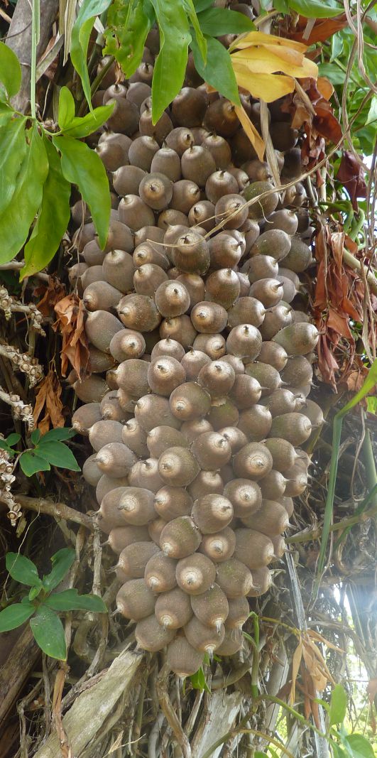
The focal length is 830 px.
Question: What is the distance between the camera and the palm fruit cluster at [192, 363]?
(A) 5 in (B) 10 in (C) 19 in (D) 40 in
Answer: (D)

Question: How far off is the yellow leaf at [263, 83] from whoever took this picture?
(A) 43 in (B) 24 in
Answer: (A)

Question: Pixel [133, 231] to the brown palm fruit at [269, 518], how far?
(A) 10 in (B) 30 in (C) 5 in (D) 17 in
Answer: (D)

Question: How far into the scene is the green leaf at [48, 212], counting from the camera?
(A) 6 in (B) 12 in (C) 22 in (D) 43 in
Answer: (D)

